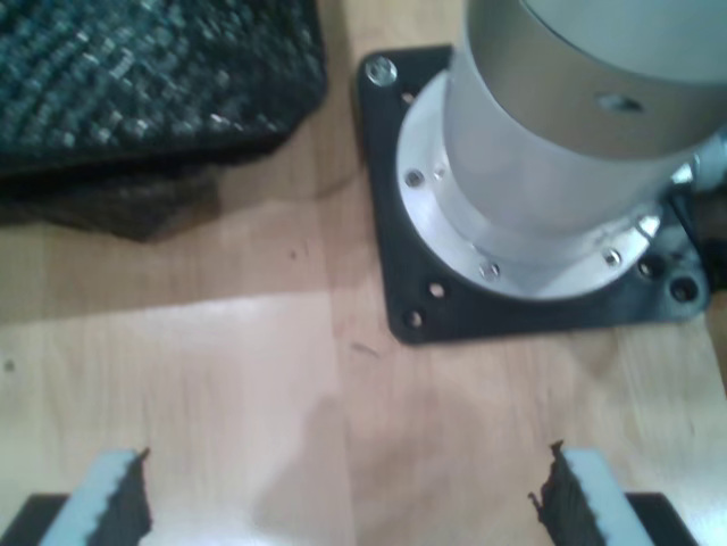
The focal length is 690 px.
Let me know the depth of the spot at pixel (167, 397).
Approx. 30.1 cm.
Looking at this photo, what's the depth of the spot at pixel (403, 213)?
Approx. 32.1 cm.
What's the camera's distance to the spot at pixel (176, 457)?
Approx. 29.4 cm.
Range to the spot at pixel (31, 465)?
Approx. 29.2 cm.
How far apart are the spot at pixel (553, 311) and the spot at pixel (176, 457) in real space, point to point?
Approx. 17.2 cm.
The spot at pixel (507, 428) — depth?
Approx. 30.4 cm.
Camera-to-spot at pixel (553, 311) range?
Approx. 29.7 cm.
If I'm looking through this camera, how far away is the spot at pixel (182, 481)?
Approx. 29.2 cm.
